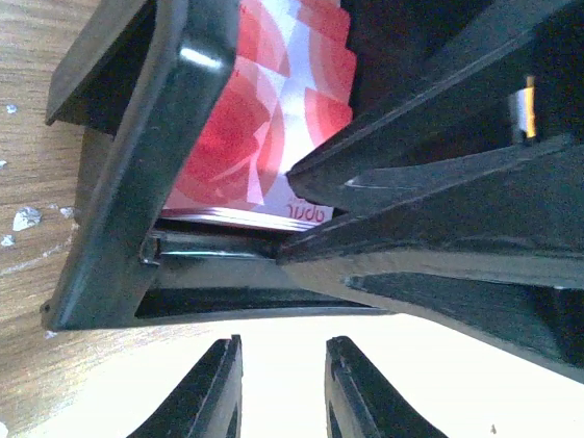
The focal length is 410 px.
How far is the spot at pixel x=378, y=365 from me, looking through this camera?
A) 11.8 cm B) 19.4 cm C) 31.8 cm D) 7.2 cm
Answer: B
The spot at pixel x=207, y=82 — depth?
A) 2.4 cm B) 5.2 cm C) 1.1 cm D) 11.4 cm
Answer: B
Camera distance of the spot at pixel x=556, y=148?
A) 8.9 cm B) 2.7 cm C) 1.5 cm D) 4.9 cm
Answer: A
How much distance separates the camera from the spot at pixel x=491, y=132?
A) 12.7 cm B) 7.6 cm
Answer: A
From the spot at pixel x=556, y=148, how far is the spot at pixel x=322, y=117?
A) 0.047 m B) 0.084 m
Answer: B
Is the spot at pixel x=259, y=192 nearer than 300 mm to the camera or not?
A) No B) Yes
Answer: B
